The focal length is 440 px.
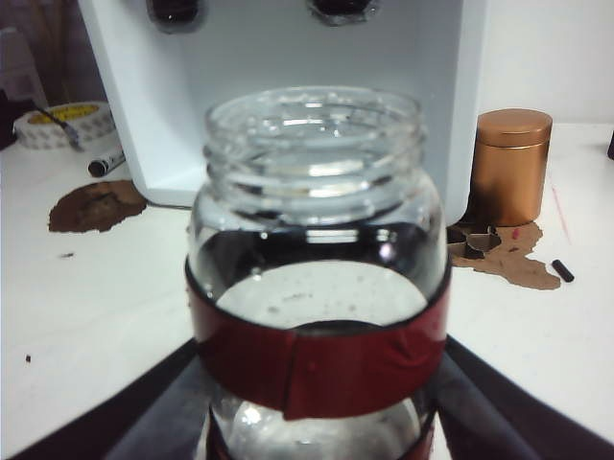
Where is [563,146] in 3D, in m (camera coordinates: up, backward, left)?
(0.077, -0.408, -0.234)

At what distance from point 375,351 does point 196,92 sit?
12.64 inches

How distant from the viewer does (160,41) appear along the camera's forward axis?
0.324 metres

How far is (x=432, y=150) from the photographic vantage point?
0.930 ft

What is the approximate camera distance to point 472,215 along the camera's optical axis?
12.06 inches

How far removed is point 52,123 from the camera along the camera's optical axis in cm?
54.3

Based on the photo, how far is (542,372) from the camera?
0.194 m

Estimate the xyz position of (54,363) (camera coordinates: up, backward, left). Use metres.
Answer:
(-0.069, -0.223, 0.131)

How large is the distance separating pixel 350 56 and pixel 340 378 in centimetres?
25.8

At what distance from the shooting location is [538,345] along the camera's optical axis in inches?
8.17

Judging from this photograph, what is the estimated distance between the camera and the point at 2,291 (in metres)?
0.281

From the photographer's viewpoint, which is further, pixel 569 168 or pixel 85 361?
pixel 569 168

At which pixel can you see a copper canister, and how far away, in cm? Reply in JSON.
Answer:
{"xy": [508, 162], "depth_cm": 27.6}

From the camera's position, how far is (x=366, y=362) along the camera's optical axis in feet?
0.242

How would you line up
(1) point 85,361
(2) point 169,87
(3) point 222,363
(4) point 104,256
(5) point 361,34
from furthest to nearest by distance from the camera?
(2) point 169,87 > (4) point 104,256 > (5) point 361,34 > (1) point 85,361 > (3) point 222,363

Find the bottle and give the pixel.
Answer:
(316, 287)

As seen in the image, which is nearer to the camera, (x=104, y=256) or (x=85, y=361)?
(x=85, y=361)

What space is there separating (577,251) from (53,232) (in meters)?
0.375

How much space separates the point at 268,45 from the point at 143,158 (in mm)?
134
